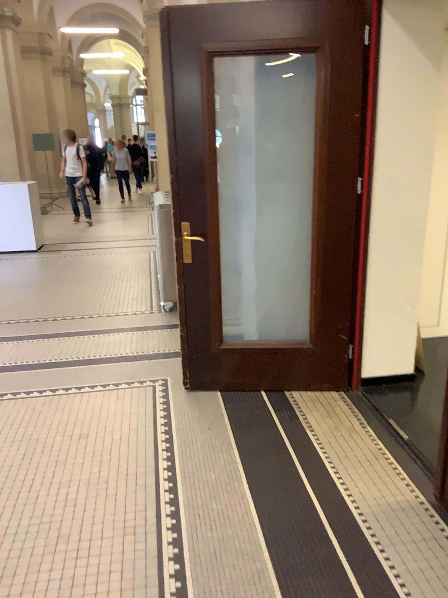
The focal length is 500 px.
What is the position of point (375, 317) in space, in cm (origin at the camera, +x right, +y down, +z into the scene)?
(90, 12, 297)

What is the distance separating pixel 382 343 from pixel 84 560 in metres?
2.03

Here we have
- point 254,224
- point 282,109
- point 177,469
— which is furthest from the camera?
point 254,224

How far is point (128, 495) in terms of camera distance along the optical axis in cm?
224

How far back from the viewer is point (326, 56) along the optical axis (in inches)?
99.9

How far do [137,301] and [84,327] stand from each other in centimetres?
73

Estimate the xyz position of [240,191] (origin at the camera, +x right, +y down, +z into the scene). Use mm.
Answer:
(108, -742, 3484)

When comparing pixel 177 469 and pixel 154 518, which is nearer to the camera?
pixel 154 518

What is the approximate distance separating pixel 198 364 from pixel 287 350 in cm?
56

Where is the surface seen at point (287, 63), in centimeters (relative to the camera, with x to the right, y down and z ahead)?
(34, -128, 271)

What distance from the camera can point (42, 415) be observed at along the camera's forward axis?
9.61ft

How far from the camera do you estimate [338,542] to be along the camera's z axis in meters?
1.95

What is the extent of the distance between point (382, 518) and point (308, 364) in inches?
44.7

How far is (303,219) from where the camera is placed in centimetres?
302

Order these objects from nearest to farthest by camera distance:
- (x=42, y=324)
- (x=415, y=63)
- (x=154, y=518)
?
(x=154, y=518) → (x=415, y=63) → (x=42, y=324)

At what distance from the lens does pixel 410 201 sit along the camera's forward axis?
280 centimetres

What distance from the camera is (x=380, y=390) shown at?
10.1ft

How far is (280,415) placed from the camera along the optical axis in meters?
2.87

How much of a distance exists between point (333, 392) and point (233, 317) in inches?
40.3

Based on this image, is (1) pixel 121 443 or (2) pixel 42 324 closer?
(1) pixel 121 443

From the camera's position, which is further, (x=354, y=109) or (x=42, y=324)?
(x=42, y=324)

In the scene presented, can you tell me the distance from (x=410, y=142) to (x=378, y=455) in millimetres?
1662

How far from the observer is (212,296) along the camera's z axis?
2.96m
